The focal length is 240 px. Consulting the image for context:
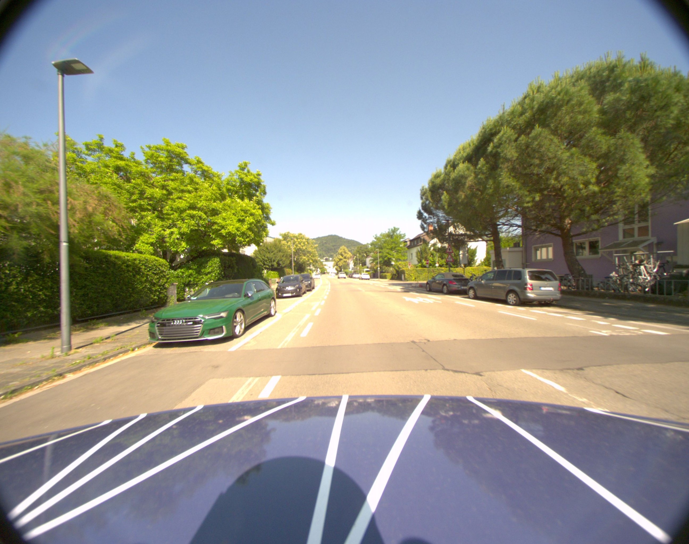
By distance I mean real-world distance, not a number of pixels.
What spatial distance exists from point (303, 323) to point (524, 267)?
23.5 m

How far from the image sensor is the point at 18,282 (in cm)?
556

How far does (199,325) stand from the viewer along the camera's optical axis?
5.17 metres

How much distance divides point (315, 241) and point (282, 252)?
20.4m

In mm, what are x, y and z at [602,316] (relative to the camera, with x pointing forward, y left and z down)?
(8685, -9207, 1485)

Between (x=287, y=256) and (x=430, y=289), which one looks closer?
(x=430, y=289)

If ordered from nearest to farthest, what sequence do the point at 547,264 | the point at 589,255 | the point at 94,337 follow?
1. the point at 94,337
2. the point at 589,255
3. the point at 547,264

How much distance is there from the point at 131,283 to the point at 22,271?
3.04 meters

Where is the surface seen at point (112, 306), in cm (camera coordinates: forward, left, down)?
(801, 774, 104)

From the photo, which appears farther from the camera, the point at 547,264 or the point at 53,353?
the point at 547,264

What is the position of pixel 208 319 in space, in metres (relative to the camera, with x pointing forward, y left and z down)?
(5.30, 3.01, 0.99)

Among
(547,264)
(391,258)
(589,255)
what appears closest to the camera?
(589,255)

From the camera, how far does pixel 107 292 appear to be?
775cm

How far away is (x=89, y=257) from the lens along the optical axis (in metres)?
7.26

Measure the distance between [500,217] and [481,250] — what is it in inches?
1375

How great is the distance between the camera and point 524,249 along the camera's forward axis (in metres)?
22.7

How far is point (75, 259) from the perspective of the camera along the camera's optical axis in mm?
5935

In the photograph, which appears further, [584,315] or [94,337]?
[584,315]

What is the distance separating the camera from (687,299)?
32.5ft

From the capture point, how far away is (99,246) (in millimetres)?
5640

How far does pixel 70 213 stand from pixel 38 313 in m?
2.90

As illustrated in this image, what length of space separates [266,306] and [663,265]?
69.1ft

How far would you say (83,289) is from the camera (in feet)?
22.9
